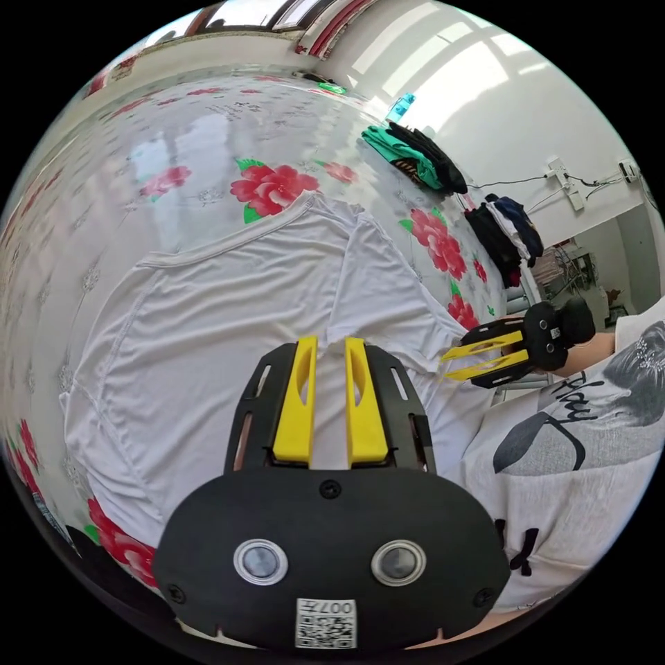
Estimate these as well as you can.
I need to know which of pixel 215,308 and pixel 484,276 is farther from the camera. Answer in a sentence.

Of pixel 215,308 and pixel 484,276, the one farther from the camera is pixel 484,276.

Estimate depth: pixel 485,402. Answer in m. Answer in a sentence.

The camera depth at pixel 485,402 is 0.305 meters.

What's the as-the-crow-flies distance from pixel 441,422 to pixel 176,240? Answer in m. Answer in a sentence.

Between pixel 441,422 and pixel 176,240, the distance is 0.407 meters.

How far from the camera would you say pixel 198,466 is? Answer in m. Answer in a sentence.

The camera depth at pixel 198,466 is 0.118 meters.

When you look at this photo, can you tell me which of the two, pixel 176,240 or pixel 441,422, is positioned farther away from the camera that took it? Answer in a sentence.

Of the pair pixel 176,240 and pixel 441,422, the one farther out is pixel 441,422.

Estimate, in the real 3D scene, the distance from pixel 484,276 to pixel 198,466. Answer in m. Answer in a sentence.

The distance separating pixel 484,276 and pixel 198,466 is roughly 0.711 meters.

